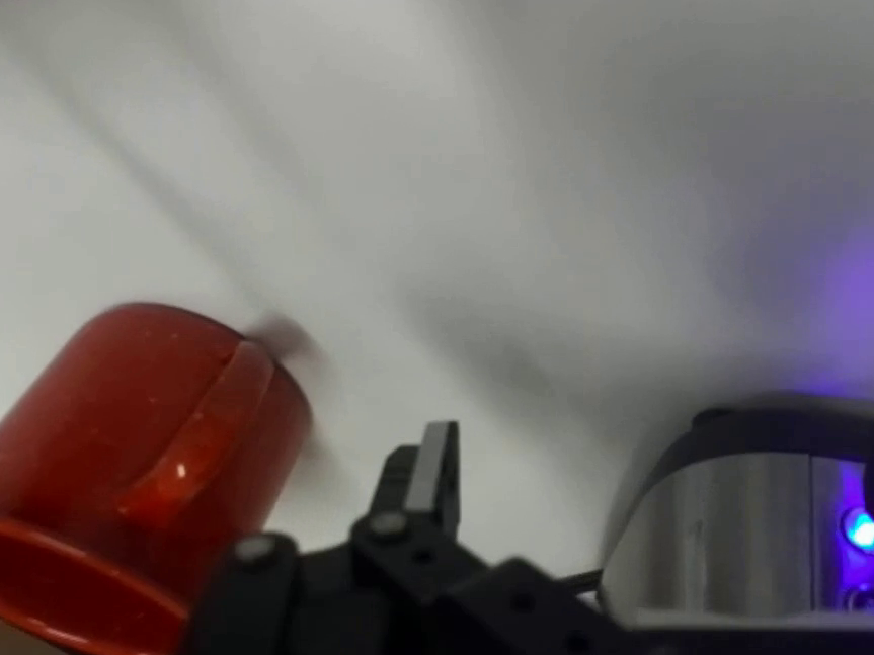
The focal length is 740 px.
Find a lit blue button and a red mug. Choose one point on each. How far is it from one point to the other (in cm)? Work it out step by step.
Lit blue button: at (863, 529), depth ≈ 14.9 cm
Red mug: at (112, 406), depth ≈ 19.7 cm
Gap across the image ≈ 17.8 cm
Depth gap = 19.7 - 14.9 = 4.8 cm
Straight-line distance = sqrt(gap across the image^2 + depth gap^2) = sqrt(17.8^2 + 4.8^2) = 18.4 cm
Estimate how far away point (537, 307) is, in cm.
19.0
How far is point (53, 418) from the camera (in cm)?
19.4
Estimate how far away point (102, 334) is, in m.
0.216
